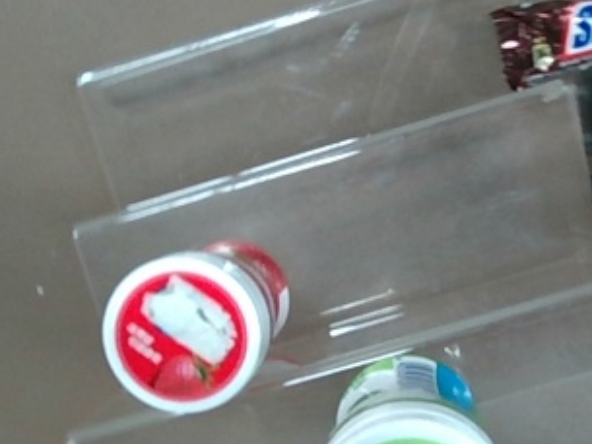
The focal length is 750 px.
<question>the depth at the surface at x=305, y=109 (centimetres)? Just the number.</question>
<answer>42.3</answer>
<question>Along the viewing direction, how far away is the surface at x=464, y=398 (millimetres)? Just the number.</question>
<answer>249</answer>
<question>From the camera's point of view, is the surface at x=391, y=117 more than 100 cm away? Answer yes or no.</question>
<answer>no</answer>
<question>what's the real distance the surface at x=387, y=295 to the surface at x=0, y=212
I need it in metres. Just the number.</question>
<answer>0.227</answer>
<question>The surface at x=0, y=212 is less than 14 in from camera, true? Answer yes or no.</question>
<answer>no</answer>
